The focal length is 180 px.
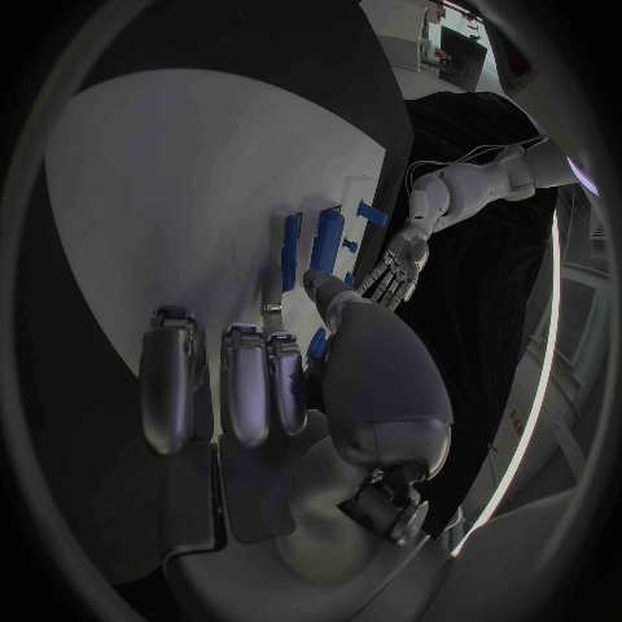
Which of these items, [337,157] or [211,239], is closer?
[211,239]

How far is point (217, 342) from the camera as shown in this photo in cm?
12.1

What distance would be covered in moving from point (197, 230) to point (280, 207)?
0.208 feet

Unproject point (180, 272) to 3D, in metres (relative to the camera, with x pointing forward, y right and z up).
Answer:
(0.076, -0.065, 0.016)

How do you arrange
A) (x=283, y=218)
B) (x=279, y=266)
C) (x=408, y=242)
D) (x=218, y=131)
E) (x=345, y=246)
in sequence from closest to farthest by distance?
(x=218, y=131) → (x=283, y=218) → (x=279, y=266) → (x=345, y=246) → (x=408, y=242)

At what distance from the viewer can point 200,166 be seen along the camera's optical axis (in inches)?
2.42

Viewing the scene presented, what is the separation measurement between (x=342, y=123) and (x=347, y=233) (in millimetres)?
130

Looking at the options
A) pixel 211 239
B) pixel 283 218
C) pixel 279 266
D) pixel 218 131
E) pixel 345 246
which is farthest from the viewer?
pixel 345 246

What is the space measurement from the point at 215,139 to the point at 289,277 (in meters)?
0.090

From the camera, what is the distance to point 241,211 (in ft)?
0.307

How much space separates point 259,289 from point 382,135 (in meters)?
0.287

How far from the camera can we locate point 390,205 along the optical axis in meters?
0.497

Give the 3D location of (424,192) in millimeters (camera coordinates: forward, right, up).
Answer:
(309, 268, 214)

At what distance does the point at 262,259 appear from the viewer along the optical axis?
0.420ft

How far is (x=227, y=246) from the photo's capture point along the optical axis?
0.315ft

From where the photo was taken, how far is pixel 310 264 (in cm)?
16.3

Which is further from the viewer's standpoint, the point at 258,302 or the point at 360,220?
the point at 360,220

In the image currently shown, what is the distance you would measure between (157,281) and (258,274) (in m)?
0.075

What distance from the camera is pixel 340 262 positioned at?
0.270 m

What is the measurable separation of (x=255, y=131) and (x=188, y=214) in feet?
0.168

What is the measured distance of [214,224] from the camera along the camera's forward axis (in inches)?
3.24

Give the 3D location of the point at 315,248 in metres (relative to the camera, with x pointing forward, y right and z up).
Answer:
(0.152, 0.008, 0.044)

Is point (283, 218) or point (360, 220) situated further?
point (360, 220)
